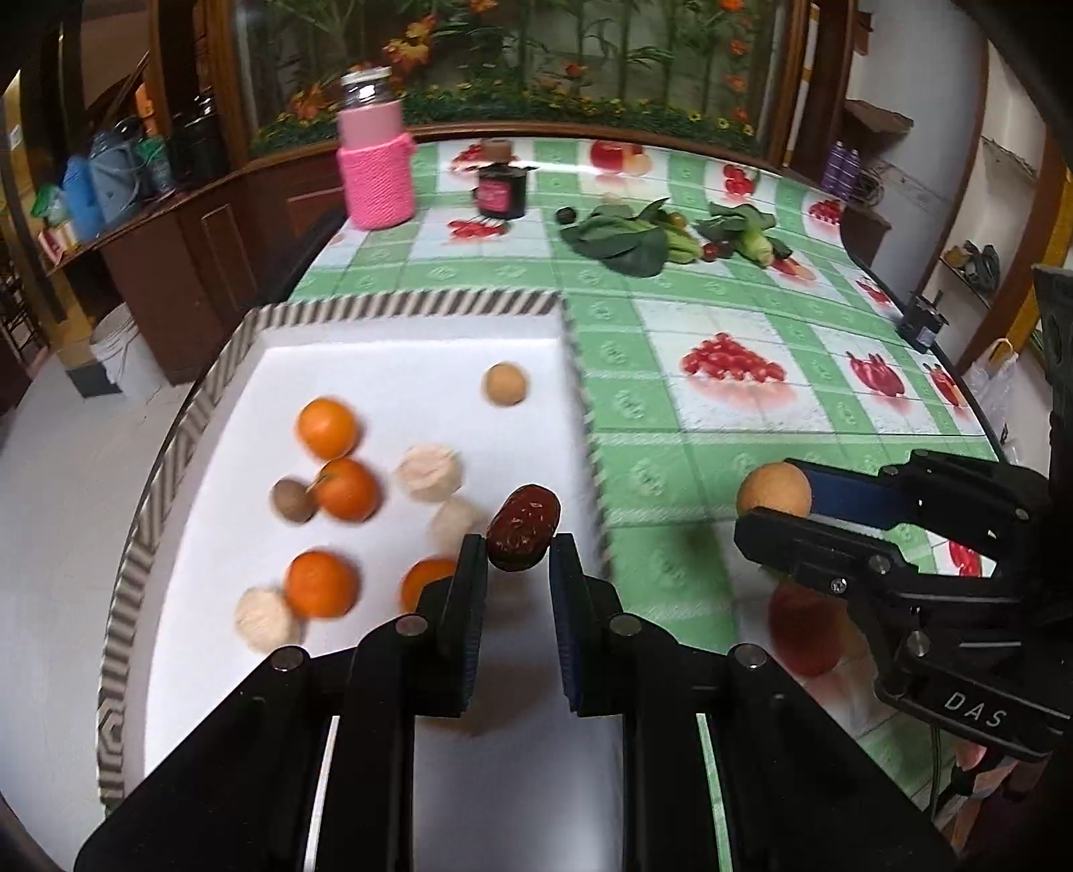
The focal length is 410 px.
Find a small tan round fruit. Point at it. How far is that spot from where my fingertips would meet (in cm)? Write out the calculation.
Where the fingertips would meet: pixel (515, 547), depth ≈ 13.1 cm
Small tan round fruit: pixel (504, 383), depth ≈ 22.4 cm
Forward = object depth − fingertip depth = 22.4 − 13.1 = 9.3 cm
Right of the fingertips ≈ -0.6 cm
Down from the fingertips ≈ -6.6 cm
Straight-line distance = √(forward² + right² + down²) = √(9.3² + (-0.6)² + (-6.6)²) = 11.4 cm
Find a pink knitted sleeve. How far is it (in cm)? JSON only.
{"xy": [377, 183], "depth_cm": 35.4}
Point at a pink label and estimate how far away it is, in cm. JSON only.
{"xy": [493, 195], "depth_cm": 39.1}
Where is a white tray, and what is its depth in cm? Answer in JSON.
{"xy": [520, 785], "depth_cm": 11.8}
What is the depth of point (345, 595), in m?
0.153
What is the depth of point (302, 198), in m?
1.013
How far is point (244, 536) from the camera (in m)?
0.177
